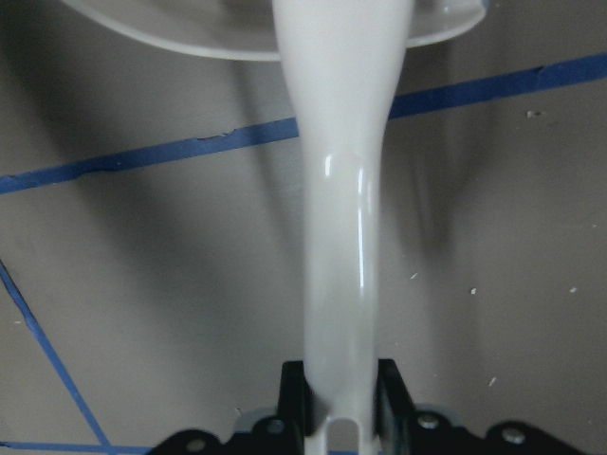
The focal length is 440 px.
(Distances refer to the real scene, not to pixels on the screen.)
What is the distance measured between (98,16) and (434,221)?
0.17m

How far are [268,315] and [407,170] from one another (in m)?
0.12

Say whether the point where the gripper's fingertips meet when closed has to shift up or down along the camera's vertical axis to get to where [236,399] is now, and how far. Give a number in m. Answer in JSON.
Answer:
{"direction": "down", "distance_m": 0.063}

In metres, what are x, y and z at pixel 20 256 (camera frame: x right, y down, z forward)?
(-0.187, 0.018, 0.289)

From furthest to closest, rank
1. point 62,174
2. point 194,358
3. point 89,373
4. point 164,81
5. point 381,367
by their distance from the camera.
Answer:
1. point 89,373
2. point 194,358
3. point 62,174
4. point 164,81
5. point 381,367

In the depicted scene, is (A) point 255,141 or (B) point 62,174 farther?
(B) point 62,174

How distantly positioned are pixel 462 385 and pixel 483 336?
0.129 ft

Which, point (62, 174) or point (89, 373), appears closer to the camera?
point (62, 174)

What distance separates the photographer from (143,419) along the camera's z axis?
34.2 cm

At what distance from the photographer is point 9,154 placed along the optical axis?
25.3 centimetres

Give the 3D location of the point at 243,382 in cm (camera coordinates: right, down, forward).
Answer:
(-4.2, 10.5, 30.1)

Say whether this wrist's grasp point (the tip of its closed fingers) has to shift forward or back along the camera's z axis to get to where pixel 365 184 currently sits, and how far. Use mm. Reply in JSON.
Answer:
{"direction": "back", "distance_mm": 33}

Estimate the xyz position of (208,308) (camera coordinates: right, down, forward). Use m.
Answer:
(-0.061, 0.050, 0.277)

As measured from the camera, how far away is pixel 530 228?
213 millimetres

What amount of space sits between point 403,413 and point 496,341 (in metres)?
0.15

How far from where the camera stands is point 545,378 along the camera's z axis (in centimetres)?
25.1

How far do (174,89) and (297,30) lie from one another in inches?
4.63

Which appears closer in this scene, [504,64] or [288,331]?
[504,64]

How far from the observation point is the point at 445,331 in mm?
249

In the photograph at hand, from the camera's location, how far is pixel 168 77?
214mm

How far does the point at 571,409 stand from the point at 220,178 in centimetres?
24.3

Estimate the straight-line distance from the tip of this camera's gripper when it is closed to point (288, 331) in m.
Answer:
0.11

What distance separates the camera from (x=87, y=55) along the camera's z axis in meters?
0.22

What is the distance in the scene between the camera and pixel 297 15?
0.379ft

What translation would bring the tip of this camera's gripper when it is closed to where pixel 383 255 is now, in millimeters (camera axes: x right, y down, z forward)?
(30, -44, 74)

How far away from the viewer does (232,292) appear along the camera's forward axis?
26.7cm

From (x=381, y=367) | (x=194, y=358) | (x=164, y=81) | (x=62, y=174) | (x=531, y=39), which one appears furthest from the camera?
(x=194, y=358)
